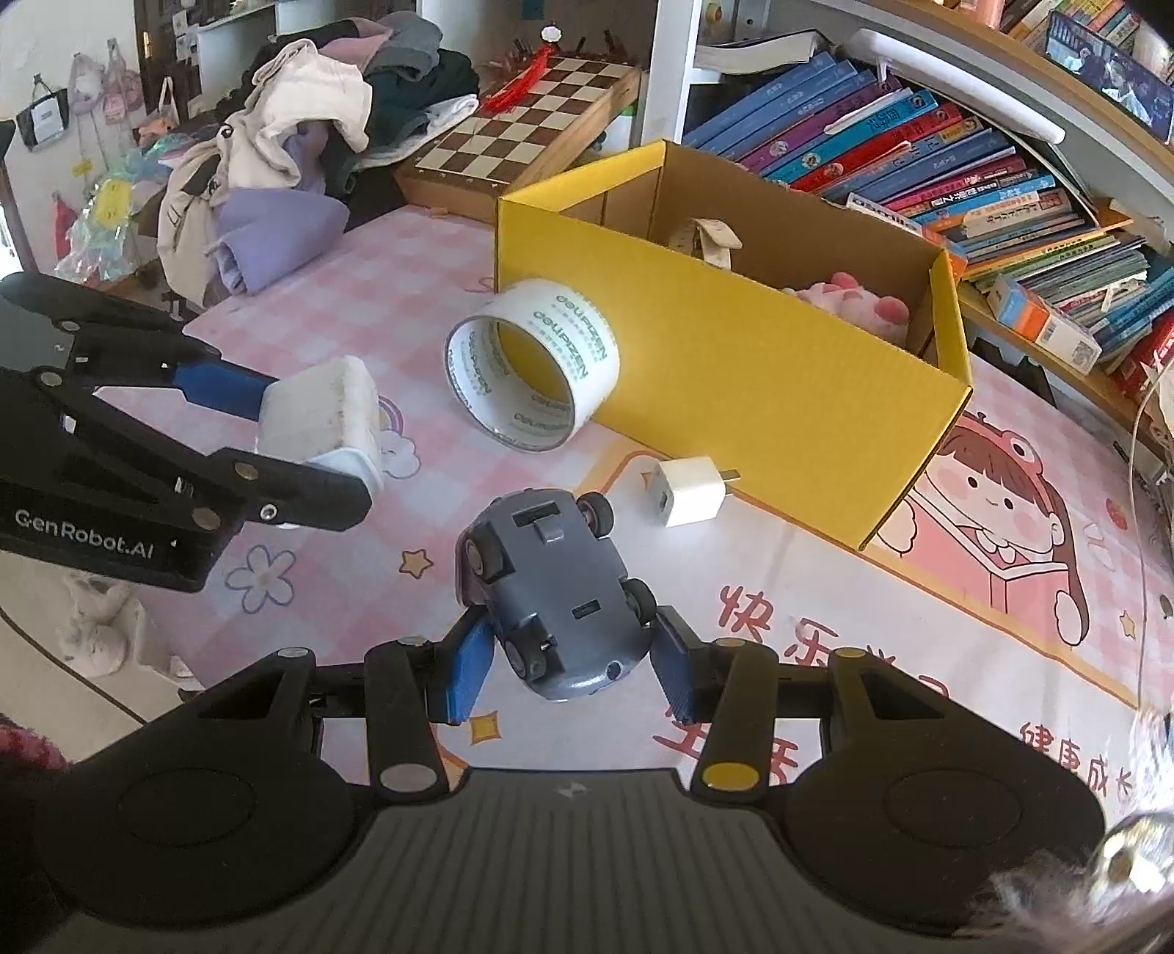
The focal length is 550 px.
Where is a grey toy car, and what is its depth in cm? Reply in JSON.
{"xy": [572, 621], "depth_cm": 12.8}
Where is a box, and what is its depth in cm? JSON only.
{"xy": [829, 419], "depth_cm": 22.6}
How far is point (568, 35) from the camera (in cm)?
67.2
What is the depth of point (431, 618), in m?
0.228
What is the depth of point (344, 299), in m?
0.388
